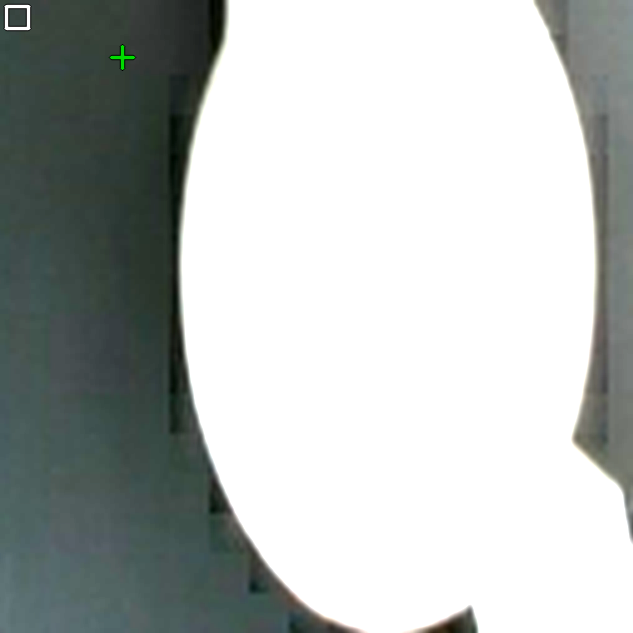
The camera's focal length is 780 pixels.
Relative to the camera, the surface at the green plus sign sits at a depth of 14.4 cm.
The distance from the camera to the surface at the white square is 14.2 cm.
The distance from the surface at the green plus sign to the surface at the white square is 1.9 cm.
